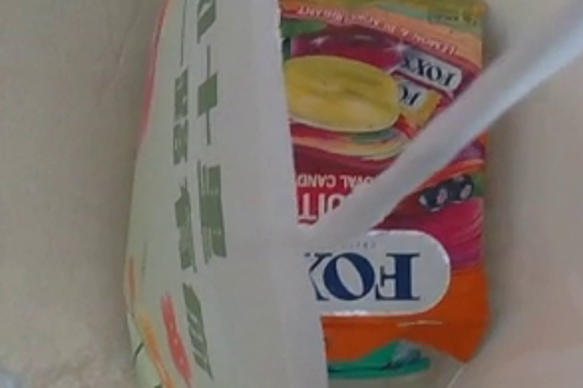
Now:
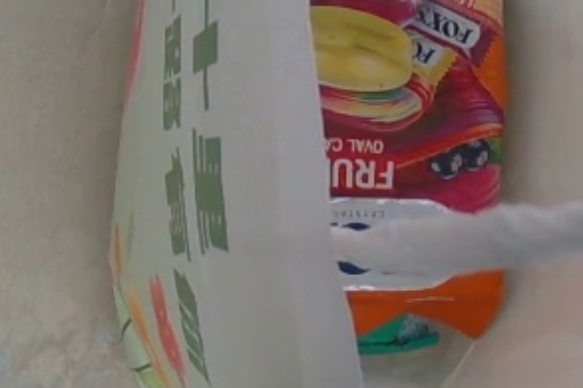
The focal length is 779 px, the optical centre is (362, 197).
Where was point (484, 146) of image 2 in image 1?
[467, 180]
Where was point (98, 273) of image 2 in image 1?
[112, 304]
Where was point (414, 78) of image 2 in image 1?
[402, 119]
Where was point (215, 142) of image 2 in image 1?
[216, 169]
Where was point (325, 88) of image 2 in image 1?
[319, 130]
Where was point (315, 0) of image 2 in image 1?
[309, 52]
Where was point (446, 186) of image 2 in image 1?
[433, 217]
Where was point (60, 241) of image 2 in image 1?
[78, 274]
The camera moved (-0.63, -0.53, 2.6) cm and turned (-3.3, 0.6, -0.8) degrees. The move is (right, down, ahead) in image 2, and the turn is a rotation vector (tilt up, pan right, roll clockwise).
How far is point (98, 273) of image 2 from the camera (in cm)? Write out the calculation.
In image 1: (112, 304)
Lens distortion: small
Without the rotation = (112, 304) rotated by (3.3, -0.6, 0.8) degrees = (103, 255)
Parallax in y = 255 - 273 = -18 px
Pixels from centre = 255 - 197 = 58 px
Depth = (focal length · move down - pixels from centre · move ahead) / parallax = (779 · (-0.53) - 58 · 2.6) / (-18) = (-412.87 - 150.8) / (-18) = -563.67 / (-18) = 31.3 cm
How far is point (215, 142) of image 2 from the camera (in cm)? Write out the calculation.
In image 1: (216, 169)
Lens distortion: small
Without the rotation = (216, 169) rotated by (3.3, -0.6, 0.8) degrees = (208, 122)
Parallax in y = 122 - 142 = -20 px
Pixels from centre = 122 - 197 = -75 px
Depth = (focal length · move down - pixels from centre · move ahead) / parallax = (779 · (-0.53) - (-75) · 2.6) / (-20) = (-412.87 - (-195)) / (-20) = -217.87 / (-20) = 10.9 cm
